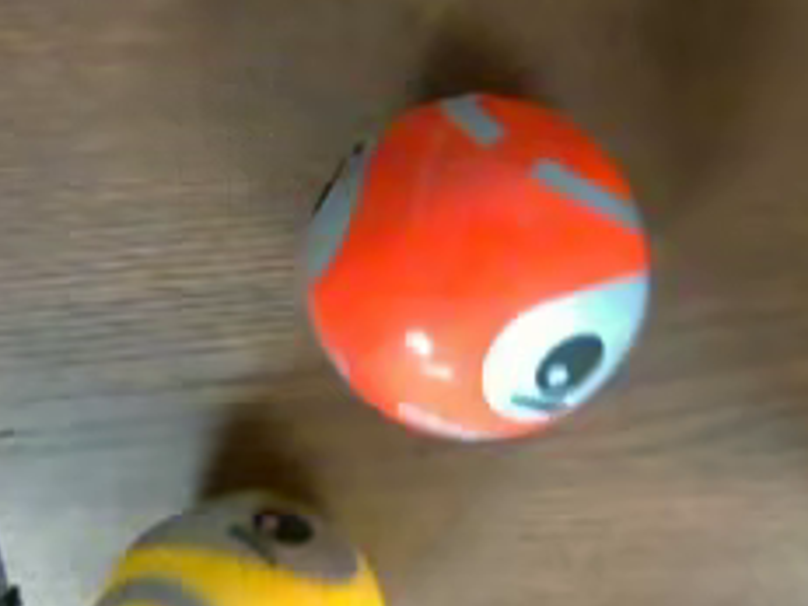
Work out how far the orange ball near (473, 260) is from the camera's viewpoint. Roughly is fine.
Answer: The depth is 17 cm.
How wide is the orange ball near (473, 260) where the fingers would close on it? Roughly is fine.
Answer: That'd be about 6 cm.
